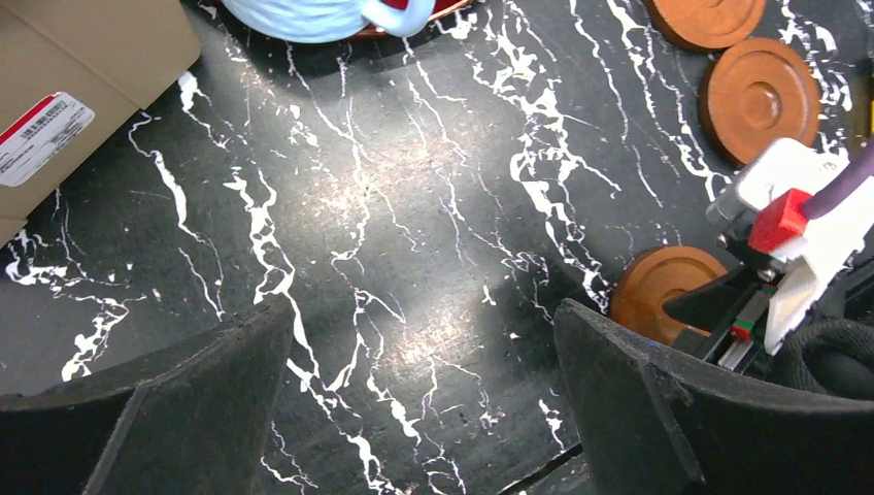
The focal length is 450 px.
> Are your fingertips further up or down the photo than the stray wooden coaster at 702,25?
In the photo, the fingertips appear further down.
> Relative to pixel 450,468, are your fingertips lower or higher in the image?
In the image, the fingertips appear higher than pixel 450,468.
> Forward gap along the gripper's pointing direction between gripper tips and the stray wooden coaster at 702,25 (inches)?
To be level with the stray wooden coaster at 702,25, the gripper must still advance 11.2 in.
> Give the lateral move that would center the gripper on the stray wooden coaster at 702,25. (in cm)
The lateral offset of the stray wooden coaster at 702,25 from the gripper fingertips is 22.1 cm right.
